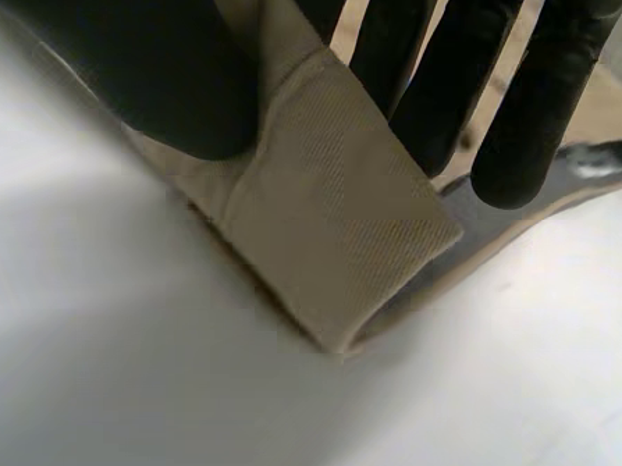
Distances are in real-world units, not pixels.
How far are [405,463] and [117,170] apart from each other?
0.317ft

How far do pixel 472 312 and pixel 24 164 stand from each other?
0.127 metres

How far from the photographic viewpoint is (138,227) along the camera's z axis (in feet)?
0.427

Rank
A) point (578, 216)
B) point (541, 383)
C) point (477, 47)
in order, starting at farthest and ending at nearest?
point (578, 216), point (541, 383), point (477, 47)

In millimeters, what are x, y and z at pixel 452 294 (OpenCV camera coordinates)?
(43, 19, 167)

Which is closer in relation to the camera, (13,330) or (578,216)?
(13,330)

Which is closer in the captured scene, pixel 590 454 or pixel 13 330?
pixel 13 330

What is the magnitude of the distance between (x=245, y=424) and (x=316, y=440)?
15 millimetres

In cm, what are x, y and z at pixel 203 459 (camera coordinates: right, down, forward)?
(-1.9, 4.1, 10.3)

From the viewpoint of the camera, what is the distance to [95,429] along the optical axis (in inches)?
3.94

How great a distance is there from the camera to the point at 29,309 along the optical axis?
0.355 ft

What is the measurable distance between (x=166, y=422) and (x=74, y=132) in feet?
0.253

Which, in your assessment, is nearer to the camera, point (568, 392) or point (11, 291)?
point (11, 291)

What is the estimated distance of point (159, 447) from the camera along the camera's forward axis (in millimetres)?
102

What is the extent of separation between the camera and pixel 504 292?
180 mm

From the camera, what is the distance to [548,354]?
16.9 cm

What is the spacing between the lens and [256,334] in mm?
125

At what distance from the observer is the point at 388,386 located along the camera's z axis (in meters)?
0.133

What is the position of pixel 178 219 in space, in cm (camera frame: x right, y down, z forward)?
(-3.2, -0.4, 13.7)

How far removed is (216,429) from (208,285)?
3.3 centimetres

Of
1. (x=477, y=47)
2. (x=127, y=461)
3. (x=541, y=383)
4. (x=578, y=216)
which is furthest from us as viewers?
(x=578, y=216)

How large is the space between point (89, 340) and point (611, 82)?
2.045 feet

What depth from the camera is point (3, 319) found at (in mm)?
105
